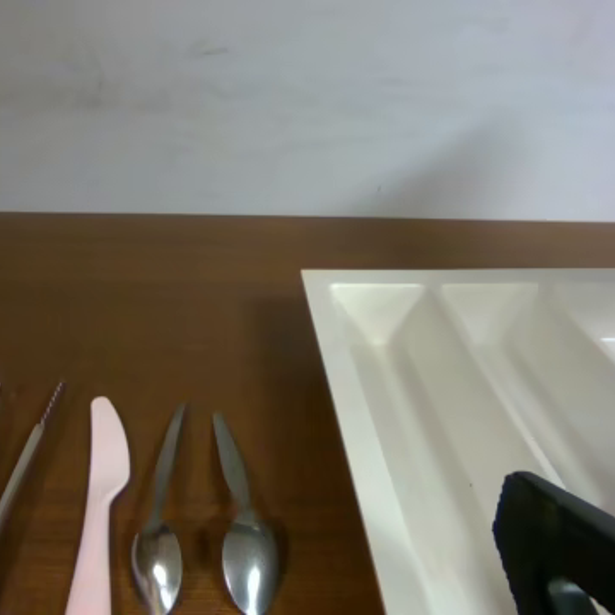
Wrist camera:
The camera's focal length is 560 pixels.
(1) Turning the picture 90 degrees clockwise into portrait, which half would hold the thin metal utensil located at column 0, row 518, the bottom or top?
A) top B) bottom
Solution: A
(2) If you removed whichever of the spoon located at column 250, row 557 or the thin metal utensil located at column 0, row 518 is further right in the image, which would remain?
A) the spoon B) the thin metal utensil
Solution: B
